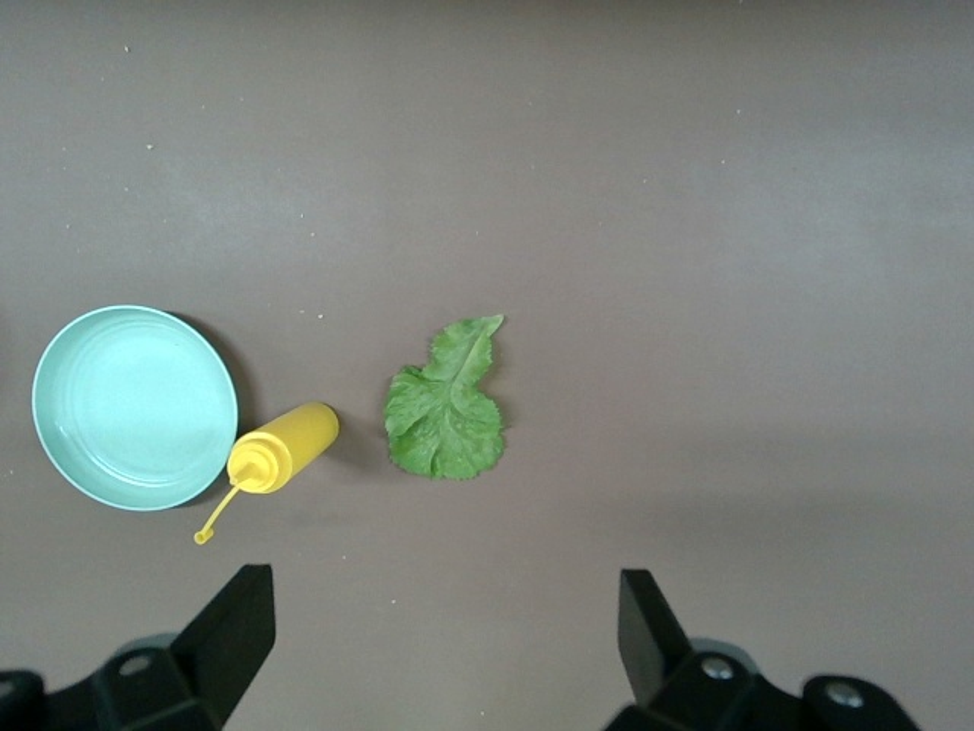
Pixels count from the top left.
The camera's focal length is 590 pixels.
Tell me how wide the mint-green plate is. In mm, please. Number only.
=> 196
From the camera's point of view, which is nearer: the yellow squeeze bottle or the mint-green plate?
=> yellow squeeze bottle
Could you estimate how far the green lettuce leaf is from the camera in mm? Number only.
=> 560
